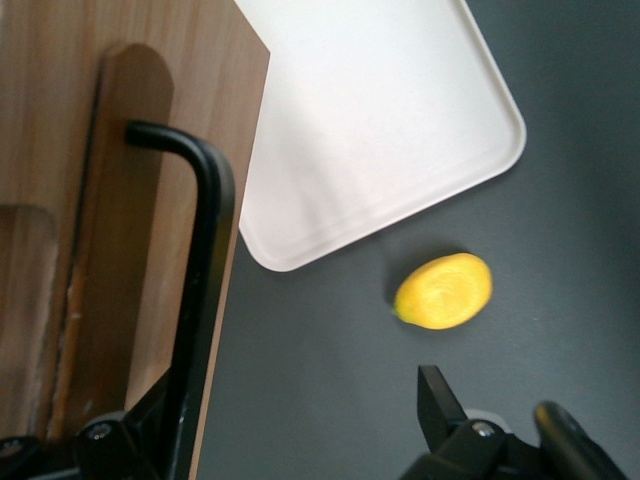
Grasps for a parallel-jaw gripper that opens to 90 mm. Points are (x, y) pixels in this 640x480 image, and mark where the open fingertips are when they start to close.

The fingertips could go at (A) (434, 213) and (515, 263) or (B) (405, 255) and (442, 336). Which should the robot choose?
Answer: B

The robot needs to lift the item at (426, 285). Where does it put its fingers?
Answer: [[421, 251], [458, 327]]

